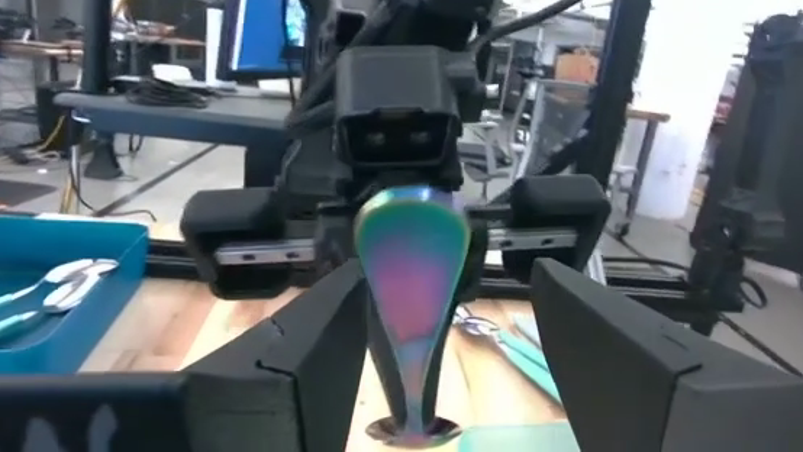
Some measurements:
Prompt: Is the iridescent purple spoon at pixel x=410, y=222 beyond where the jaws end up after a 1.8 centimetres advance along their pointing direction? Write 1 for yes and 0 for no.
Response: 1

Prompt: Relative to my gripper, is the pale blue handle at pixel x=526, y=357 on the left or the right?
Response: Should be right.

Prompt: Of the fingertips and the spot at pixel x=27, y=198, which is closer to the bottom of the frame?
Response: The fingertips are nearer the bottom of the frame than the spot at pixel x=27, y=198.

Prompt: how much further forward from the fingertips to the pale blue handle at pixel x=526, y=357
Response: It's 0.310 metres.

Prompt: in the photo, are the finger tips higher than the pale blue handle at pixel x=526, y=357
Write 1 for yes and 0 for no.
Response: 1.

